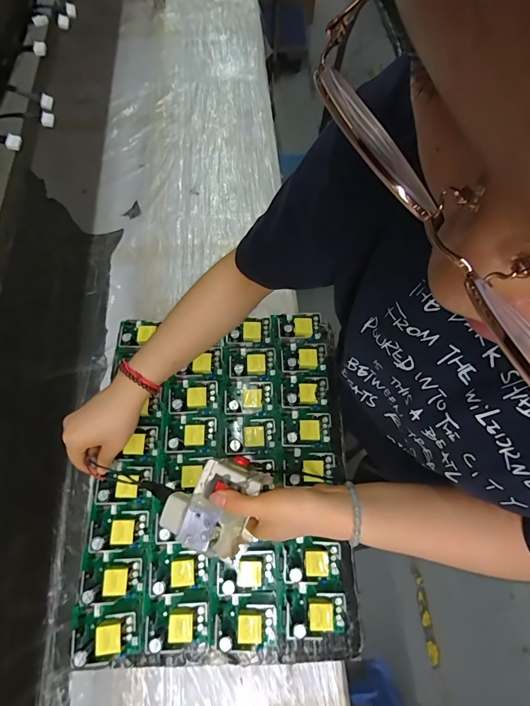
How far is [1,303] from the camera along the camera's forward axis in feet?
2.355

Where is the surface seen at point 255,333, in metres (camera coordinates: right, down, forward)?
(-0.016, -0.033, 0.580)

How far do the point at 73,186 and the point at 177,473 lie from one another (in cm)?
80.3

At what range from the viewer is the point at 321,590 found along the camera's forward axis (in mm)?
446

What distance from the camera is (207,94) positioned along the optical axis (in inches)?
40.08

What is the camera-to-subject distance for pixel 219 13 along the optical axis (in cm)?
114.6

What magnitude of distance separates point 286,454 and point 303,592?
0.173 m

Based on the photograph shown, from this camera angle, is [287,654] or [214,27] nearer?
[287,654]

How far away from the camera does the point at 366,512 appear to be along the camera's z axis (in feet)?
1.107

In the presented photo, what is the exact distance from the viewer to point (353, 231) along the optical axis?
0.308 metres

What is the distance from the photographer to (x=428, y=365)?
12.04 inches

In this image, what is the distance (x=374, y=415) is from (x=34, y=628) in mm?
616

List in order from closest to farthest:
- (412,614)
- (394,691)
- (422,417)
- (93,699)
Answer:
1. (422,417)
2. (93,699)
3. (394,691)
4. (412,614)

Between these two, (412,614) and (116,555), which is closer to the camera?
(116,555)

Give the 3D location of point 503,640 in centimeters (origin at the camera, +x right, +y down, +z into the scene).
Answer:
(77.4, 93.3, 113.9)

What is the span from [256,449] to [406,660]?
44.64 inches

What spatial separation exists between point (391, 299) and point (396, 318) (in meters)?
0.019

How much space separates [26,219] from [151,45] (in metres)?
0.726

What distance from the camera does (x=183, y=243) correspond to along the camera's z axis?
0.819 meters

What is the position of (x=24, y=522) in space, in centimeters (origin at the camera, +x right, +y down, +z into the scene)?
(-40.8, 28.8, 59.5)

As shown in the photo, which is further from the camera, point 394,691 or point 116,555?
point 394,691

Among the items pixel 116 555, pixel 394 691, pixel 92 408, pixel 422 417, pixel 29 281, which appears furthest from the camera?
pixel 394 691

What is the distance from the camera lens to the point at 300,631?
1.379 feet
